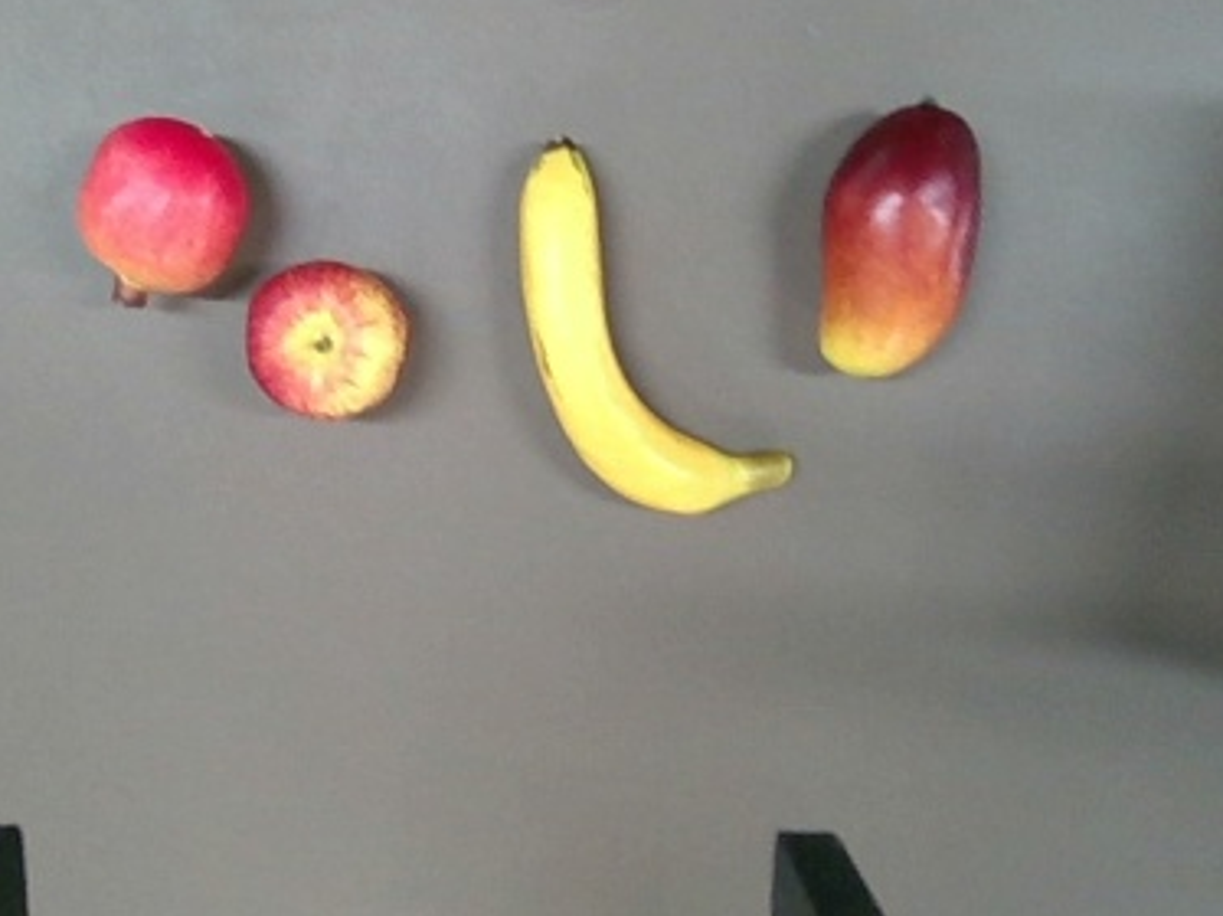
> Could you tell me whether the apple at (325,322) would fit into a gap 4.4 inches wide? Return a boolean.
true
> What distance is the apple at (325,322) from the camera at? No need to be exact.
22 inches
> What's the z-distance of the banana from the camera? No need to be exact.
23 inches
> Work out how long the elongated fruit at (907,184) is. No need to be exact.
5 inches
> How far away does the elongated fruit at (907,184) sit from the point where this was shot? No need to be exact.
21 inches
